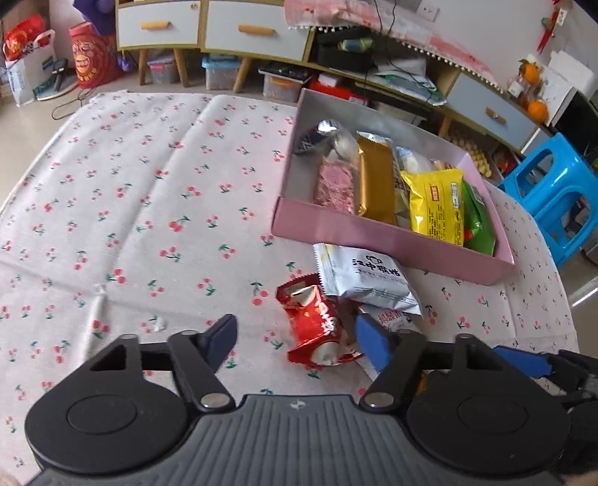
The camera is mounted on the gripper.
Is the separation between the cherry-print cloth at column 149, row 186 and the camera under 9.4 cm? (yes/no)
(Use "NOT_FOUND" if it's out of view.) No
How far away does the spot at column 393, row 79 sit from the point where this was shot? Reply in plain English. Its depth is about 79.7 cm.
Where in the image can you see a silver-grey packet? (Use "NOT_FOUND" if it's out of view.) column 368, row 279
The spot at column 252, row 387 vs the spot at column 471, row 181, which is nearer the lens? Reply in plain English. Going with the spot at column 252, row 387.
